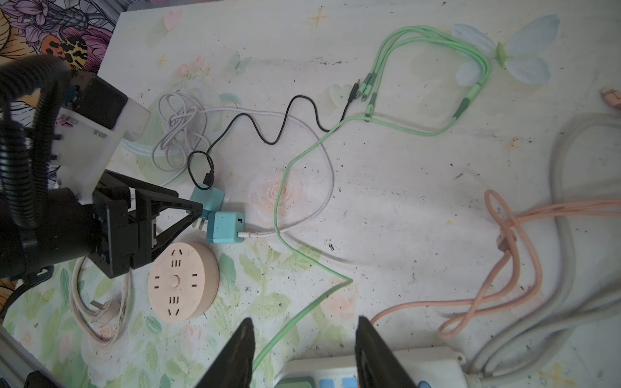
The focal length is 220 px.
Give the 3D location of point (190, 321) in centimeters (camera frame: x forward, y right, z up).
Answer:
(31.5, -16.6, -15.7)

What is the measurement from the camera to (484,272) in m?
0.22

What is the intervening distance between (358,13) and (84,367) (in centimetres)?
68.6

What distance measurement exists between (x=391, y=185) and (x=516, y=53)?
0.645 ft

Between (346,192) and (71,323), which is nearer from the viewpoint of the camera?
(346,192)

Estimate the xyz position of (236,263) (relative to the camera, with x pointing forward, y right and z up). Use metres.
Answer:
(0.309, -0.097, -0.078)

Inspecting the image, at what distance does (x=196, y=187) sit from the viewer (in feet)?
1.06

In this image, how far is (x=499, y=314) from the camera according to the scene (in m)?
0.21

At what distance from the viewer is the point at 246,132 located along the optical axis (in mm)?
345

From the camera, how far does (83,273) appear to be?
399 millimetres

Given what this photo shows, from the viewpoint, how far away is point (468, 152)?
24.6 centimetres

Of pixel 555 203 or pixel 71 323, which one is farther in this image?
pixel 71 323

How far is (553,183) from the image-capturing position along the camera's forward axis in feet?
0.71

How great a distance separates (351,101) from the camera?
296mm

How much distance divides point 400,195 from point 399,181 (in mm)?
16

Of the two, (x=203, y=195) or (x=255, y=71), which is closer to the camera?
(x=203, y=195)

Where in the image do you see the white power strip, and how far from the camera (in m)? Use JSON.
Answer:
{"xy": [435, 363], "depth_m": 0.199}

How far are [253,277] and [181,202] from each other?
0.13m
